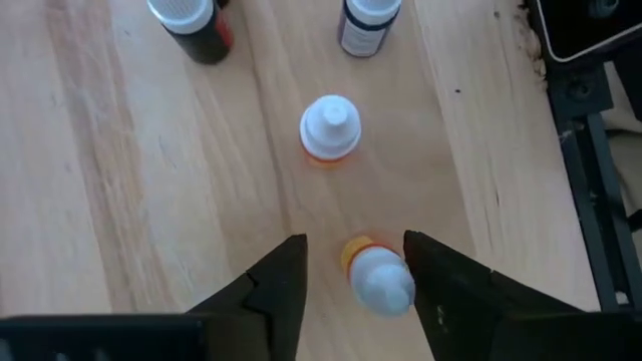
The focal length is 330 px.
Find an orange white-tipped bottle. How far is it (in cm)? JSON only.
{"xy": [382, 282], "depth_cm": 8.2}
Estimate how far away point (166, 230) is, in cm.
12.2
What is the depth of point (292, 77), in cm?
12.5
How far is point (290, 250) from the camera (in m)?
0.089
